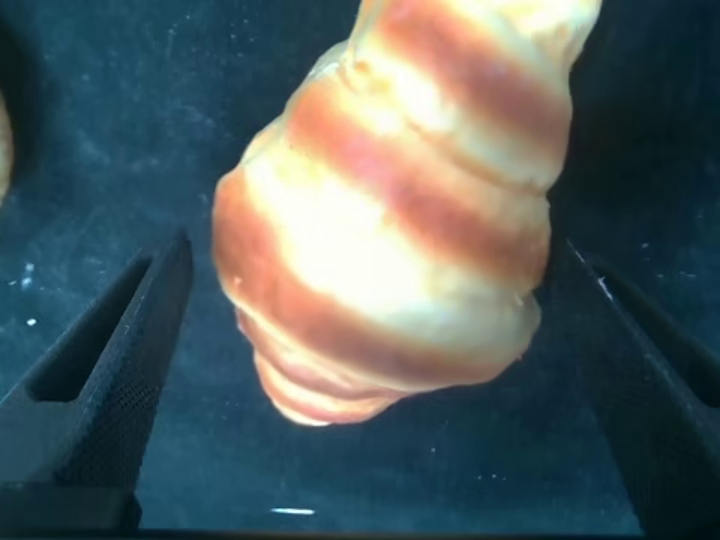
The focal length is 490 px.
Q: Please report the distance between the lens and the spot at 431,108. In cm, please. Leave out the unit.
A: 8.5
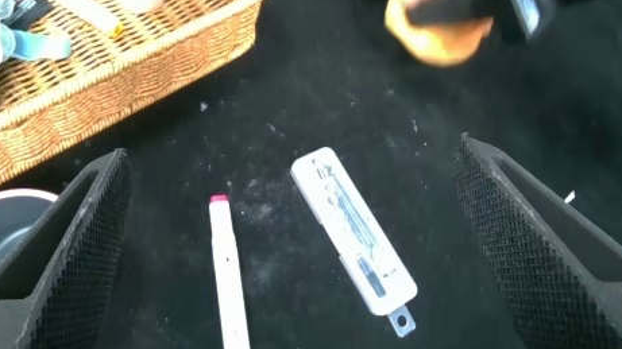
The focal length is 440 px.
Q: Please report the distance between the lens and the spot at 298,111. In cm, please. Leave out the unit.
A: 35.9
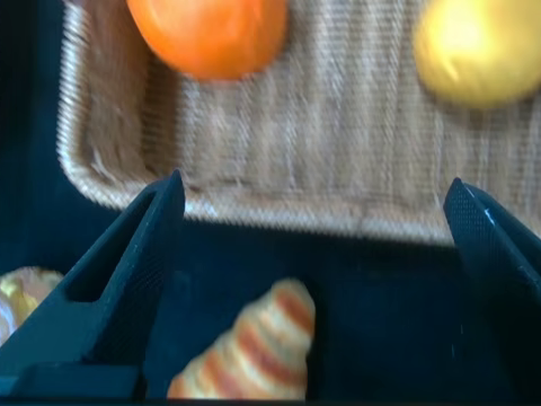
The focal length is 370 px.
Q: Please report the distance between the lens and the croissant at 250,350. In cm, please. Leave out the unit.
A: 19.8
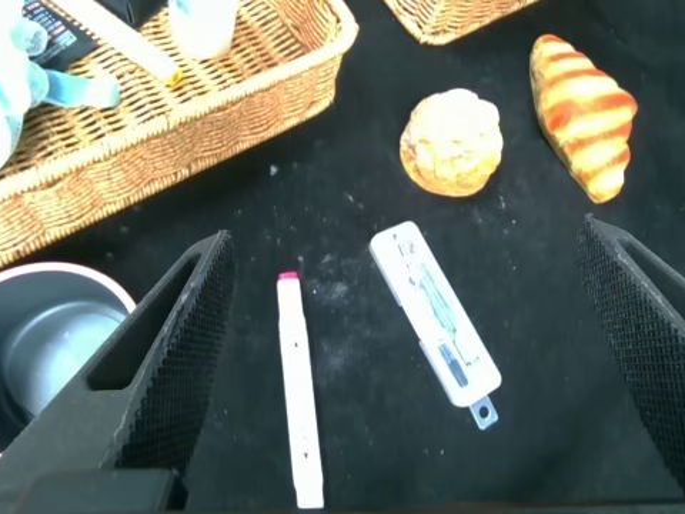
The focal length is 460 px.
Q: Please report the distance between the lens and the spot at 491,152. In cm, please. Leave out the unit.
A: 31.9
